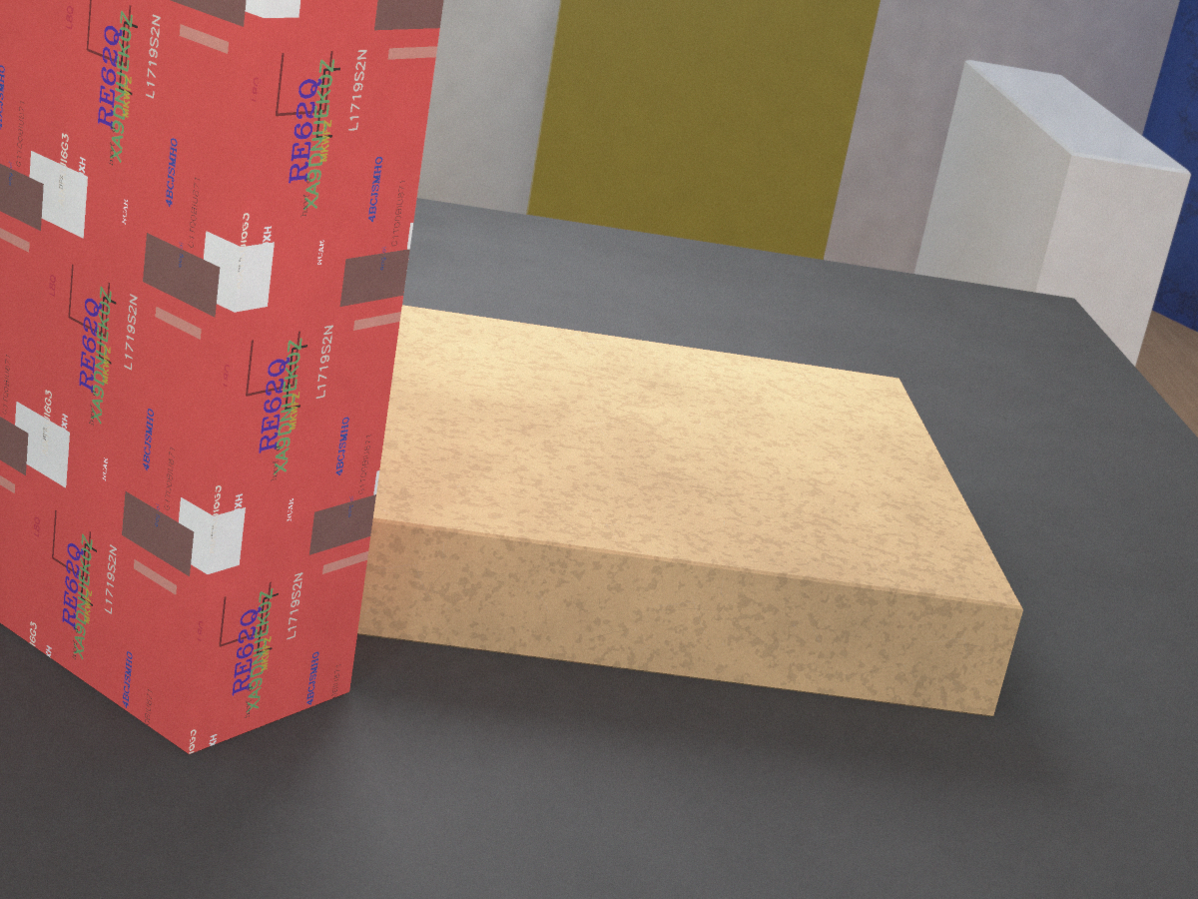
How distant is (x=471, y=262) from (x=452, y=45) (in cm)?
255.6

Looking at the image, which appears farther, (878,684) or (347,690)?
(878,684)

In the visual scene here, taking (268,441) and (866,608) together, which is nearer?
(268,441)

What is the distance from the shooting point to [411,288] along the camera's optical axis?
84.8cm

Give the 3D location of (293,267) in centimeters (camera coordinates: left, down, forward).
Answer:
(7.0, -4.2, 43.9)

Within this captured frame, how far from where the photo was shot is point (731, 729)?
1.744 feet

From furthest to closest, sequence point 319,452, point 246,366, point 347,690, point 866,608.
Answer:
point 866,608 → point 347,690 → point 319,452 → point 246,366

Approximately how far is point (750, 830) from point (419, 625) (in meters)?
0.117

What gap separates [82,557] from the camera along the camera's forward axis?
0.486 metres

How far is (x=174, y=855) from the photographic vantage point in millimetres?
435

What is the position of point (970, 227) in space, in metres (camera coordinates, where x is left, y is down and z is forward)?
(-0.576, -0.344, 2.955)

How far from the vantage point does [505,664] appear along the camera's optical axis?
1.785 ft

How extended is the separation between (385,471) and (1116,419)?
40.6 centimetres

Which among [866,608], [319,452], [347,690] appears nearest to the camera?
[319,452]

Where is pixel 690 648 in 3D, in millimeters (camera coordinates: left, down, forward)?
(-26, 58, 551)

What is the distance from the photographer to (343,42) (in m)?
0.426

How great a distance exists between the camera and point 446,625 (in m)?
0.545

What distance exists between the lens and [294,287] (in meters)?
0.442

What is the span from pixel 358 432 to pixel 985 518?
310 millimetres

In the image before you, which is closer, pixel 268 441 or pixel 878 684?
pixel 268 441

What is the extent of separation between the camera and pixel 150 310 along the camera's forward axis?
17.69 inches

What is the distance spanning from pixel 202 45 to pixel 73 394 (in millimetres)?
103

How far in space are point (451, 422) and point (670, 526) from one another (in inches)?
3.49
